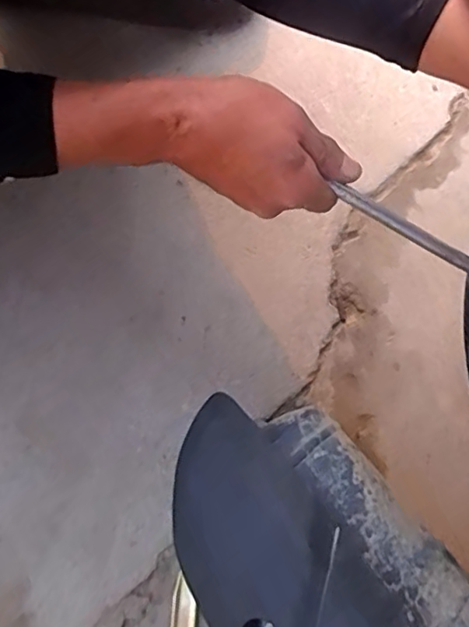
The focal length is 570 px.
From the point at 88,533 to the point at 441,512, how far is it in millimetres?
299

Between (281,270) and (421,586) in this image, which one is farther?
(281,270)

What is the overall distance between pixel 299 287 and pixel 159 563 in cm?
25.9

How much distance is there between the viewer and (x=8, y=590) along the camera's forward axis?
20.25 inches

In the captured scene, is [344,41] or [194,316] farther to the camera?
[194,316]

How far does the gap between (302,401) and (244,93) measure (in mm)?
294

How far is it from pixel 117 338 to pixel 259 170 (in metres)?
0.26

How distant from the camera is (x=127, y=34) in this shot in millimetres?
583

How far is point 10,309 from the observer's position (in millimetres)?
555

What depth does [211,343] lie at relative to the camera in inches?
21.16

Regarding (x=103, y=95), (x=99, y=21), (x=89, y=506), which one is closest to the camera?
(x=103, y=95)

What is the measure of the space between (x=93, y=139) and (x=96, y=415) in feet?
0.94

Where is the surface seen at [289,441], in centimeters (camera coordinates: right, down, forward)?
(4.0, 8.7, 41.1)

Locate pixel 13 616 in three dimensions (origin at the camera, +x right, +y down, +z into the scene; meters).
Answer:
(-0.168, 0.233, 0.510)

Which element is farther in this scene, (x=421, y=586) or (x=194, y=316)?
(x=194, y=316)

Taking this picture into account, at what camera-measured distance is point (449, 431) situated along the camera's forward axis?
524 mm

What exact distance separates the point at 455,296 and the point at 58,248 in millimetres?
376

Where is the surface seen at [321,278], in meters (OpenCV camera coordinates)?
(0.084, -0.035, 0.544)

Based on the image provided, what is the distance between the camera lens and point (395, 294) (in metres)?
0.54

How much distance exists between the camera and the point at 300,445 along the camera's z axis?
41.0cm

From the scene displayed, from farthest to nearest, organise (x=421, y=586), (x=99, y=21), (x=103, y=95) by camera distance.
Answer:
(x=99, y=21) → (x=421, y=586) → (x=103, y=95)

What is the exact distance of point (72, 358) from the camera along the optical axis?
21.57 inches

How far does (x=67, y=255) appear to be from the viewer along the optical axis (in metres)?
0.56
